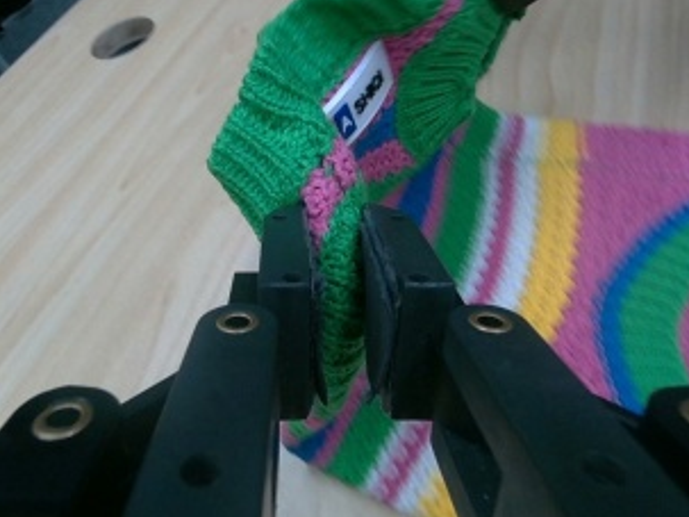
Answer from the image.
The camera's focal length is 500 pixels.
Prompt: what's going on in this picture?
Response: a black two-jawed gripper is pinching part of a colourful knitted garment above a pale wooden table.

Prompt: The point at 294,110 vs the point at 35,167: is the first one nearer the camera? Return a boolean.
Response: true

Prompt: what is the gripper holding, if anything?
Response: it's holding a green and pink edge of a multicoloured knitted fabric.

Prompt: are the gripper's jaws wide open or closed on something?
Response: they're closed on something.

